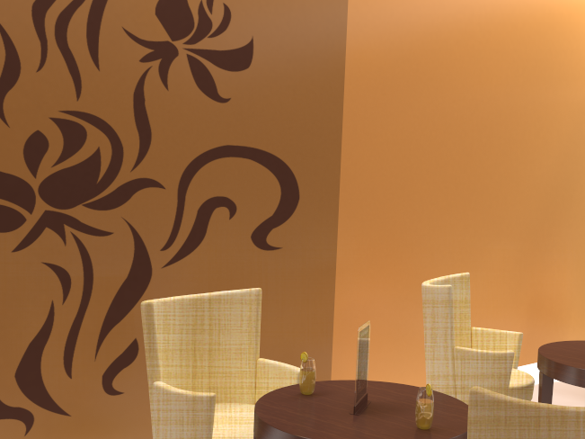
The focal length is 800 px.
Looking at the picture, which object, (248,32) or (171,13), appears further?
(248,32)

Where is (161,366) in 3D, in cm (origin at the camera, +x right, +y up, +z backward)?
(-59, -66, -364)

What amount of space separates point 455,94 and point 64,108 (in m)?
2.91

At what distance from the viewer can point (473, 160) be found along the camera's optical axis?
5.85 m

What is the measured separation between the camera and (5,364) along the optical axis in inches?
149

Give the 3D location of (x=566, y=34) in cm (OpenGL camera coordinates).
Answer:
(229, 155, -653)

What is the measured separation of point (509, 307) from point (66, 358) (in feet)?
12.0

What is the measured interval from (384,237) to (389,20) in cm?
144

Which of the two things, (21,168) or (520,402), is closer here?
(520,402)

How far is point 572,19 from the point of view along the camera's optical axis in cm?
657

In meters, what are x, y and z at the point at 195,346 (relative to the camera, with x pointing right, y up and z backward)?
(-0.46, -0.61, -3.87)

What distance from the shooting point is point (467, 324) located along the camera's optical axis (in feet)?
16.2

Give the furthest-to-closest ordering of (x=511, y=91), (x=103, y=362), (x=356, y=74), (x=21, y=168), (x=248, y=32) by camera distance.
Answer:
(x=511, y=91), (x=356, y=74), (x=248, y=32), (x=103, y=362), (x=21, y=168)

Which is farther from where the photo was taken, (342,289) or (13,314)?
(342,289)

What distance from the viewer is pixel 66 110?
12.7 feet

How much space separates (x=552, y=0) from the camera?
6.36 m

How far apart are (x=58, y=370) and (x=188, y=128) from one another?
139 centimetres

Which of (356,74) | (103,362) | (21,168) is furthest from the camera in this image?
(356,74)

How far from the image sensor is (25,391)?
386 centimetres

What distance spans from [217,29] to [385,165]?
152 centimetres

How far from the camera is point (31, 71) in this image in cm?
377

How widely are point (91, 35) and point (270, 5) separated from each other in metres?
1.12

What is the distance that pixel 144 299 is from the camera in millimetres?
4216
